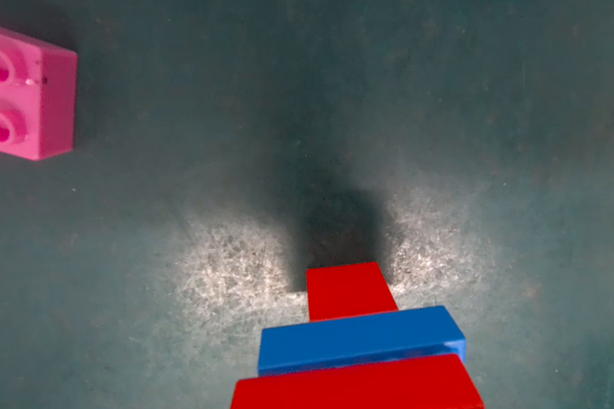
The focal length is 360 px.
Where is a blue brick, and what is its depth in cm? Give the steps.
Pixel: (393, 336)
Opposite edges: (260, 347), (462, 333)
Size in the image = sqrt((462 - 260)^2 + (347 - 333)^2) = 202 px
True size ≈ 5.7 cm
Distance from the camera = focal length * true size / size in the image = 360 * 5.7 / 202 = 10.2 cm
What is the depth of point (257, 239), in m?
0.146
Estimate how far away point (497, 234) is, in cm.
15.7
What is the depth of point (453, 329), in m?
0.103
